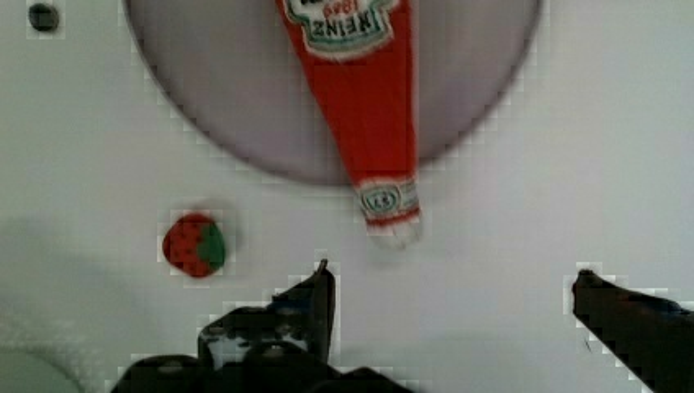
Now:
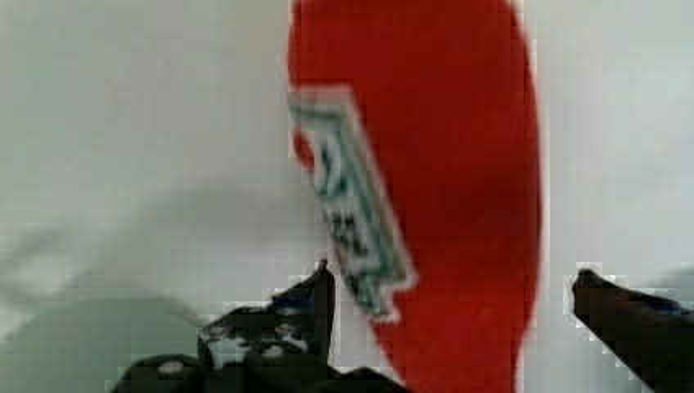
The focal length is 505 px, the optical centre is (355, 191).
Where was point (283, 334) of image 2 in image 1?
on the gripper
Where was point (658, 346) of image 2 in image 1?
on the gripper
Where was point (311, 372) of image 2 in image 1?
on the gripper
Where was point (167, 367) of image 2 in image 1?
on the gripper
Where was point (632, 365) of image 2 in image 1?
on the gripper
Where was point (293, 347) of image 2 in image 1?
on the gripper
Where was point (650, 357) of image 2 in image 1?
on the gripper
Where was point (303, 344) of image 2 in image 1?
on the gripper
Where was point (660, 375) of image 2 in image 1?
on the gripper
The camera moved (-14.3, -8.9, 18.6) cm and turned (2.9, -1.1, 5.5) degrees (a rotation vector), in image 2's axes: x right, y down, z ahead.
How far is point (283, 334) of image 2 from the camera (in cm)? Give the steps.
Match in image 1: it moves with the camera, so can't triangulate
Depth by eye ≈ 11.0 cm
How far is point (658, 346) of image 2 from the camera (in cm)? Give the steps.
Match in image 1: it moves with the camera, so can't triangulate
Depth by eye ≈ 13.0 cm
